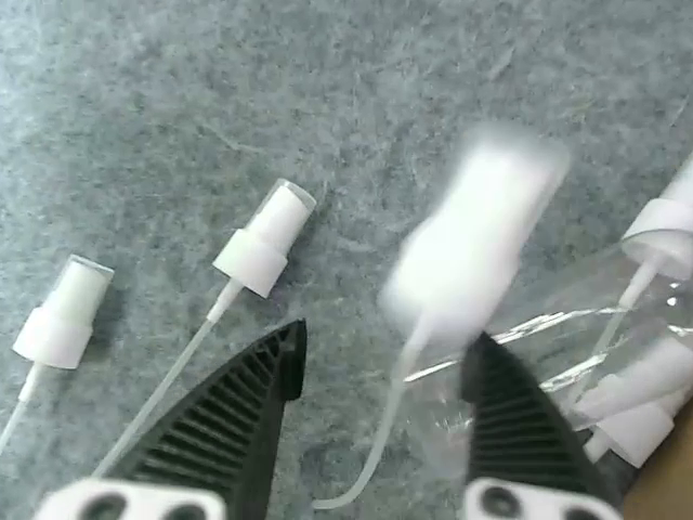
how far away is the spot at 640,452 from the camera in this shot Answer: 15.0 cm.
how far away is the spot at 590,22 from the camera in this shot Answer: 20.2 cm.
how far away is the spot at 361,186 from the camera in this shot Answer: 19.8 cm.
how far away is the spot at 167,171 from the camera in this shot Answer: 21.3 cm.
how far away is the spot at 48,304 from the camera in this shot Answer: 19.6 cm.
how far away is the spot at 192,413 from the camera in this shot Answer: 10.0 cm.
